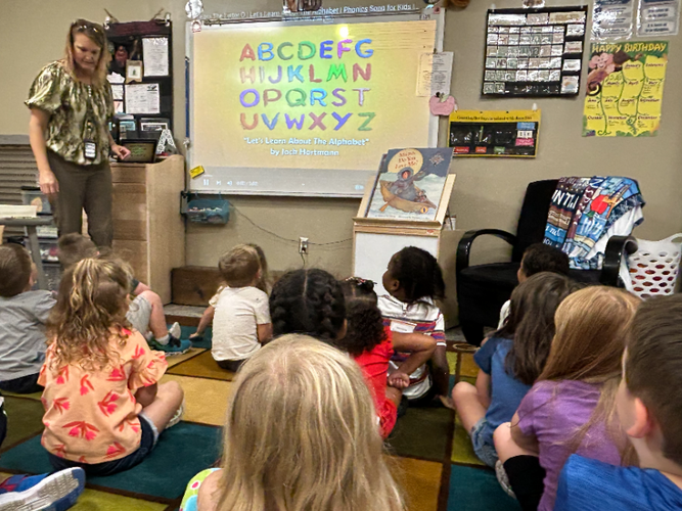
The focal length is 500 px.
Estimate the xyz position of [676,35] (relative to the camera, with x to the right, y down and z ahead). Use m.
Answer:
(1.80, -1.18, 2.69)

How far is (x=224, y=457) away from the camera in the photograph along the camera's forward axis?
0.64 metres

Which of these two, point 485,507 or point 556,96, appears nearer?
point 485,507

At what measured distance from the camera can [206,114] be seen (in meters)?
3.43

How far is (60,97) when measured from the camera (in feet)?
7.87

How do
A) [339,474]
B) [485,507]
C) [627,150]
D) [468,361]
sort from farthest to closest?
1. [627,150]
2. [468,361]
3. [485,507]
4. [339,474]

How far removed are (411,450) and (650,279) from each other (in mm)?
1732

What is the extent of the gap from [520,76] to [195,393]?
8.02 ft

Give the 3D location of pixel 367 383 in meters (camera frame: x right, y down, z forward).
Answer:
(0.04, 0.17, 0.68)

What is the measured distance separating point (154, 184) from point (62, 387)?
6.89ft

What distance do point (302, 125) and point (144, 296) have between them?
1639 mm

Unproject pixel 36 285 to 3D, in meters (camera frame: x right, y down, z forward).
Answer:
(-1.47, 0.15, 2.44)

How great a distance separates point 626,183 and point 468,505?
1.94 meters

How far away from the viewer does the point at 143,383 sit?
1351 millimetres

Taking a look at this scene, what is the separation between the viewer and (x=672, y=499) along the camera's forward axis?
21.4 inches

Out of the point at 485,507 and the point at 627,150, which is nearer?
the point at 485,507

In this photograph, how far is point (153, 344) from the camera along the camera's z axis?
7.59 ft

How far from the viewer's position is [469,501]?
4.14ft

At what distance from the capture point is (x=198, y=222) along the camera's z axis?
11.6 ft

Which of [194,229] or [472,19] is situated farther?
[194,229]

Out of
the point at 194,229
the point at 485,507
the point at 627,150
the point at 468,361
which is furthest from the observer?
the point at 194,229

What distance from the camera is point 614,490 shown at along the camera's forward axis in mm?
592

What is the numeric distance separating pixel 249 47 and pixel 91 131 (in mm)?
1259
